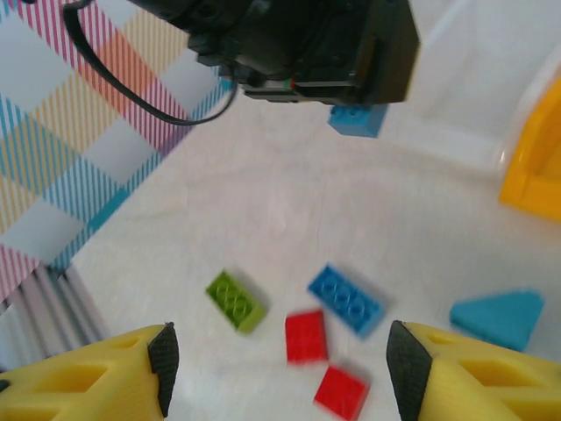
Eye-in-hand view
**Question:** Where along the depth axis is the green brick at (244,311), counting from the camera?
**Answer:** Its depth is about 33.0 centimetres.

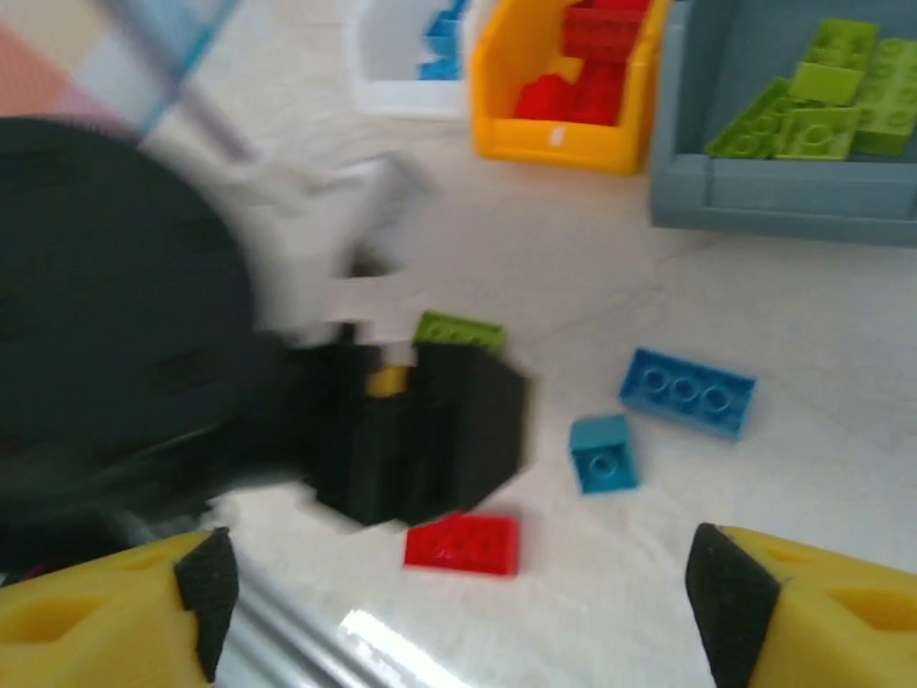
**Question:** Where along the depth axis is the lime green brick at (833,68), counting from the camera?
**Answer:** Its depth is about 30.6 centimetres.

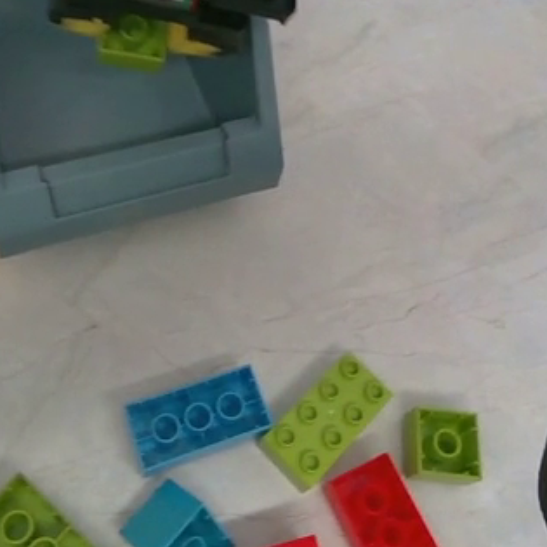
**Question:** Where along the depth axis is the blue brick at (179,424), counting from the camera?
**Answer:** Its depth is about 31.3 centimetres.

